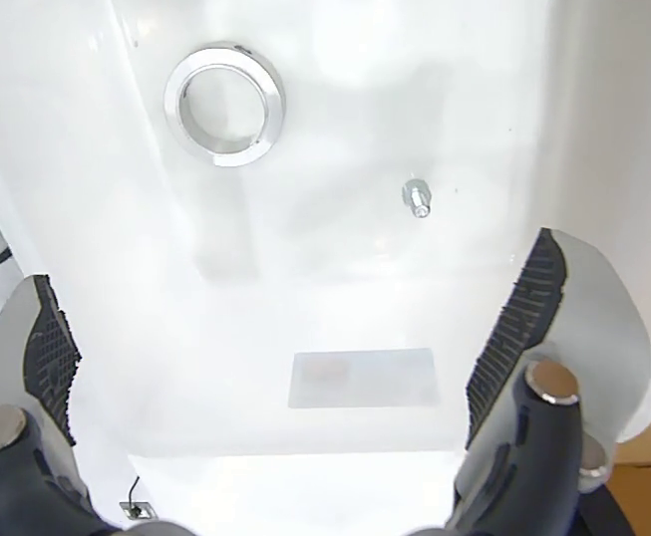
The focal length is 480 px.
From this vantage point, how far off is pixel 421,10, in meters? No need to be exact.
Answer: 0.18
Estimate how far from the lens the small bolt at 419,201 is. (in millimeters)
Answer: 212
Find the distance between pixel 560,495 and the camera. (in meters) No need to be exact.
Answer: 0.07
